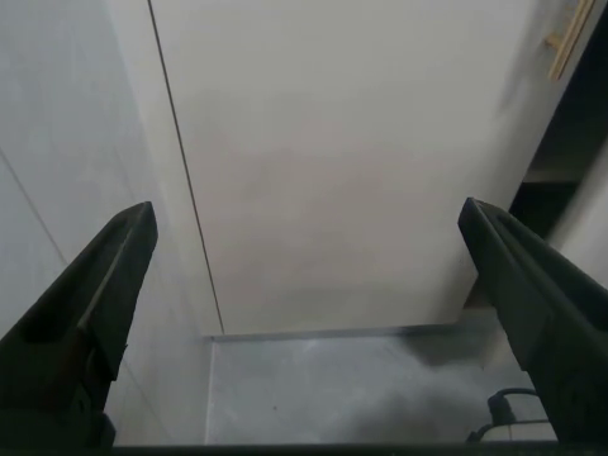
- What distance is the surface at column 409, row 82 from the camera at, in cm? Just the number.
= 41.6
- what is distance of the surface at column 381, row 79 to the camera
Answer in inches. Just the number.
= 16.1
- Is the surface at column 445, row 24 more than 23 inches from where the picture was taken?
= No.
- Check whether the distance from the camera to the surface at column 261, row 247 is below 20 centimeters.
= No.
